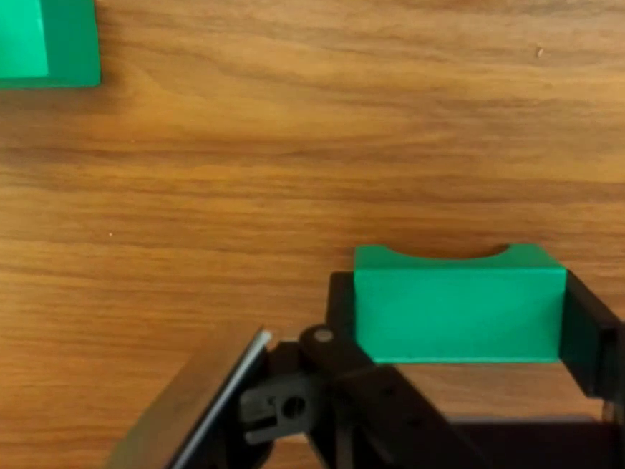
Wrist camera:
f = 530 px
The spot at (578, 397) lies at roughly 17.8 centimeters from the camera.
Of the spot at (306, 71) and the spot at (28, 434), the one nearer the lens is the spot at (306, 71).
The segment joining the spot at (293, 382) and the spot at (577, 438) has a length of 5.7 centimeters.
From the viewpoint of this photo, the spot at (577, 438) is 8.6 centimeters away.
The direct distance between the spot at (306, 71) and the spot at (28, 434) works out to 17.2 centimeters.
